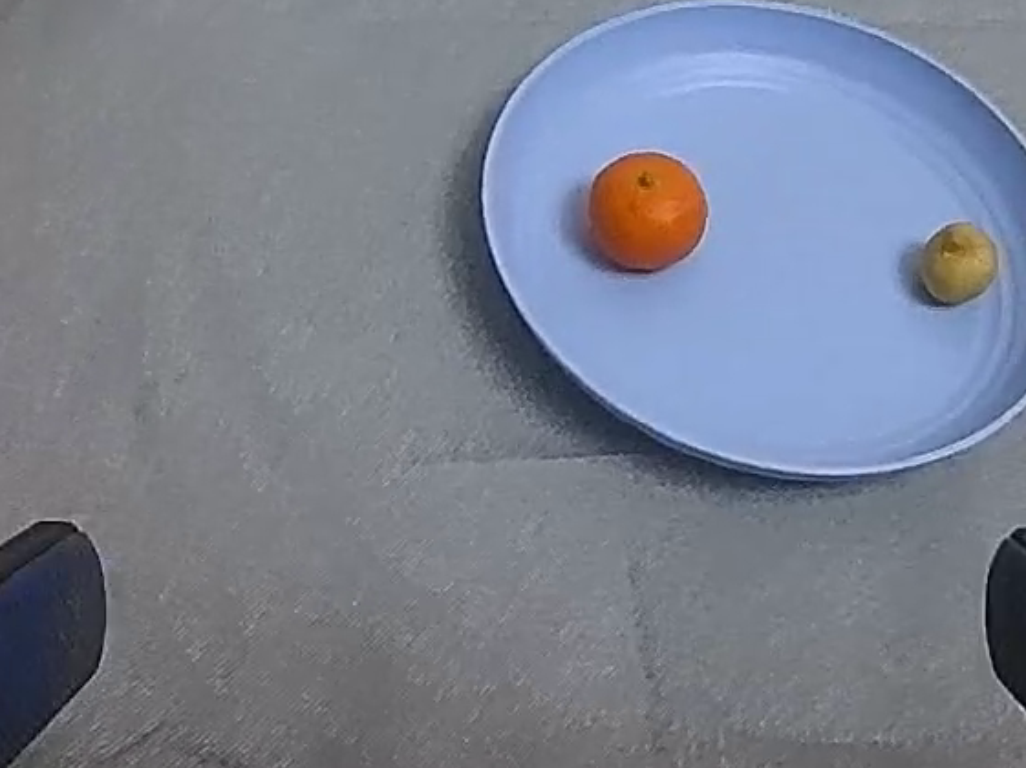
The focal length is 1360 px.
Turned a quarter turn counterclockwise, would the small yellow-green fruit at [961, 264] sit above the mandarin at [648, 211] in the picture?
yes
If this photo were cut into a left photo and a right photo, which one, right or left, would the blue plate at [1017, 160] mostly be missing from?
left
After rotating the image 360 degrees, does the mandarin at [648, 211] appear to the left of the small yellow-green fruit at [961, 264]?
yes
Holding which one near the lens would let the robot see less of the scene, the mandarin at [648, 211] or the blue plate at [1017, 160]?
the blue plate
